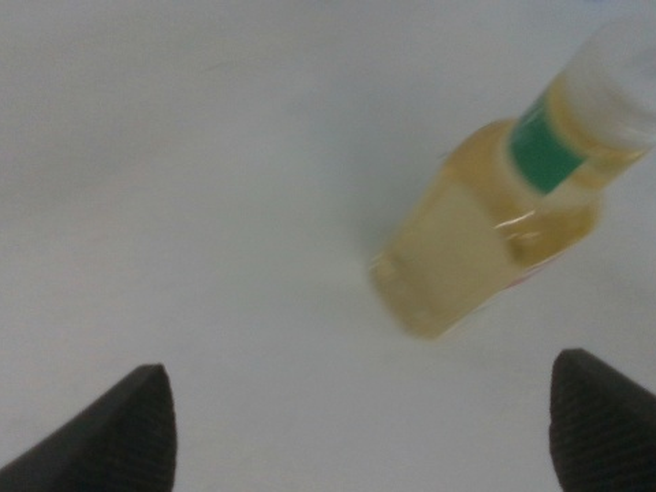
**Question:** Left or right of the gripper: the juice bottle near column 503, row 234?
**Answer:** Right.

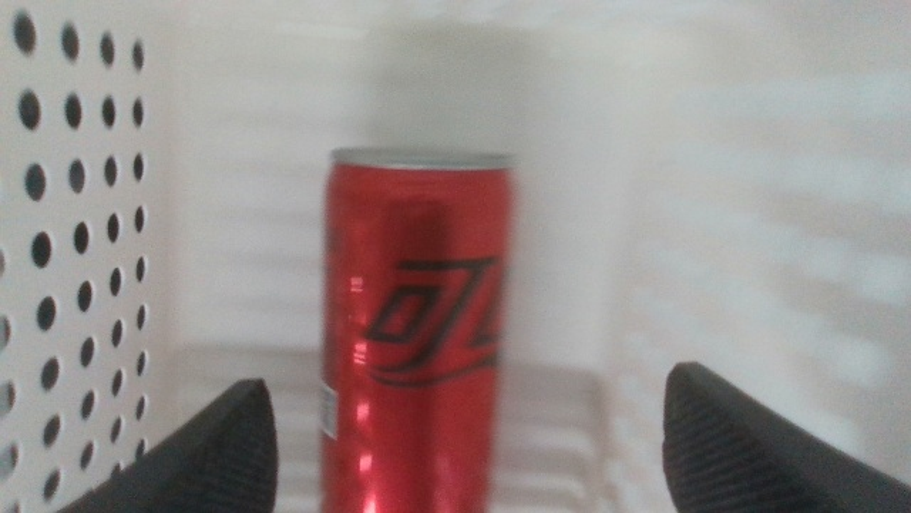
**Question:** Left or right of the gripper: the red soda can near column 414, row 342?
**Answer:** Left.

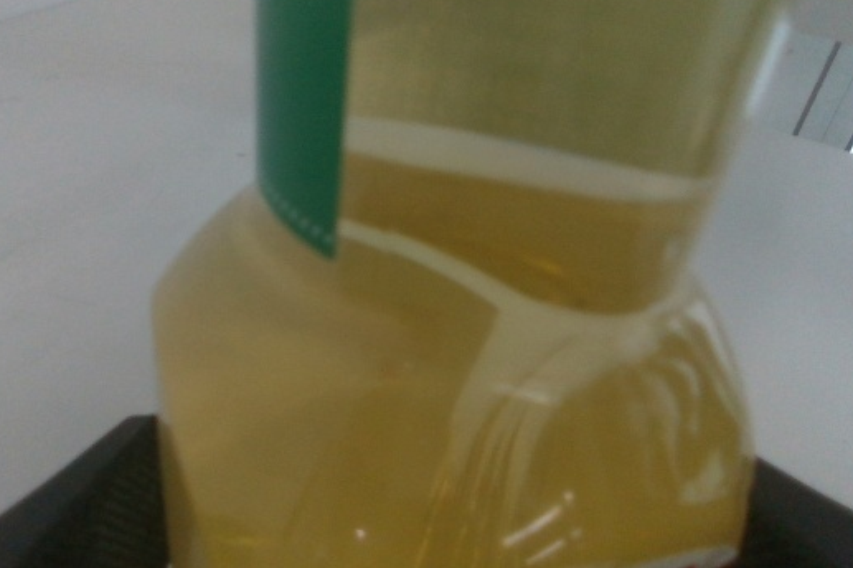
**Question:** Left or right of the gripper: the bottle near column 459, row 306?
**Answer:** Right.

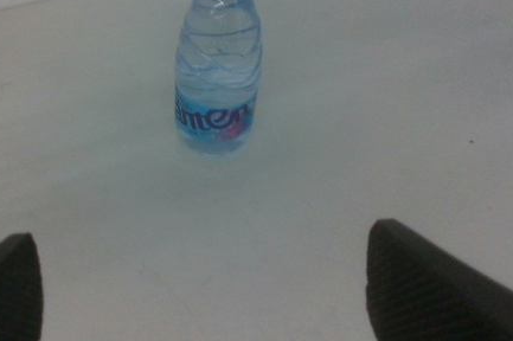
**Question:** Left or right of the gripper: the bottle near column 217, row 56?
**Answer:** Right.

